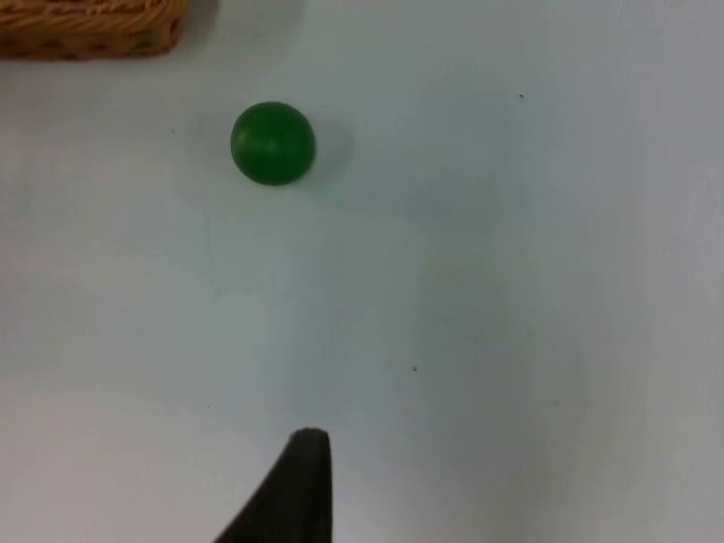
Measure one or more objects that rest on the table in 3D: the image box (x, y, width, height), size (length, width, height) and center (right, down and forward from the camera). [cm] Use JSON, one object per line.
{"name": "green ball", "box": [231, 102, 85, 84], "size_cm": [4.1, 3.9, 3.8], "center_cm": [-4.6, -6.4, 37.5]}

